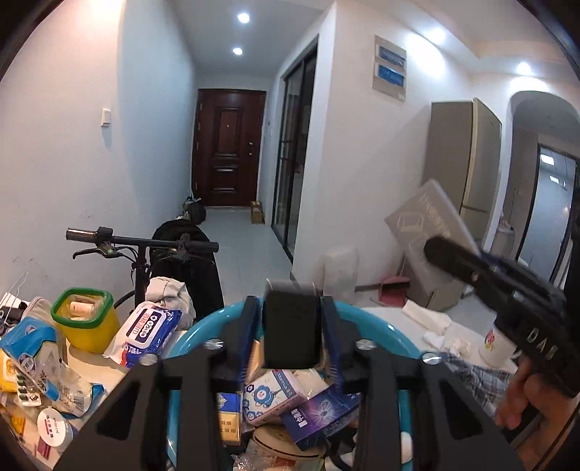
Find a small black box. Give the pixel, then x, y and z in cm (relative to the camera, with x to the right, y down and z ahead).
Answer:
(292,335), at (0.1, 4.2, 9.7)

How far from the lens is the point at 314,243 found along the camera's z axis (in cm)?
156.6

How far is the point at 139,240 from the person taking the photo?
524 mm

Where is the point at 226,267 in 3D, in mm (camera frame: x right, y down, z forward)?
(-604, 216, 2081)

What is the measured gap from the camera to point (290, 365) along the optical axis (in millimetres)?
93

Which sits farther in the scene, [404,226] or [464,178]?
[464,178]

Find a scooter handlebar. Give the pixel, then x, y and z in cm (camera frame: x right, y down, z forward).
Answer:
(141, 241), at (-41.6, -0.9, 52.9)

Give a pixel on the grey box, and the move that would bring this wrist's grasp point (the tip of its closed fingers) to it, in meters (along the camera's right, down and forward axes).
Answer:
(431, 225), offset (0.091, -0.047, -0.010)

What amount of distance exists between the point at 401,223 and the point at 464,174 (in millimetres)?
1609

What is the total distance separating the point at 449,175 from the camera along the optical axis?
128.7 centimetres

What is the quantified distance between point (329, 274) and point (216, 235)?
68.07 inches

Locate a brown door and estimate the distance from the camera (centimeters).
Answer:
[228,149], 347.4 centimeters

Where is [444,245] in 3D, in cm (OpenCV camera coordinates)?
(9.3, 0.0, 11.1)

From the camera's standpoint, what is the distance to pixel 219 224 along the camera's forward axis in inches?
122.25

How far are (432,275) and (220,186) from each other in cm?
395.2

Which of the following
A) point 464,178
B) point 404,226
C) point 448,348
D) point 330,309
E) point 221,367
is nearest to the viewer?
point 221,367

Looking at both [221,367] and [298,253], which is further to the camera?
[298,253]

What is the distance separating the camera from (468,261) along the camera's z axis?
97 mm

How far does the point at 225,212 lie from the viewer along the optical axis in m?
3.643

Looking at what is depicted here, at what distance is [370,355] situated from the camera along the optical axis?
2.80 inches

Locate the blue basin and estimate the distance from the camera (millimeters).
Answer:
(377, 332), 315 millimeters

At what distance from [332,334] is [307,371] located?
19.1 cm
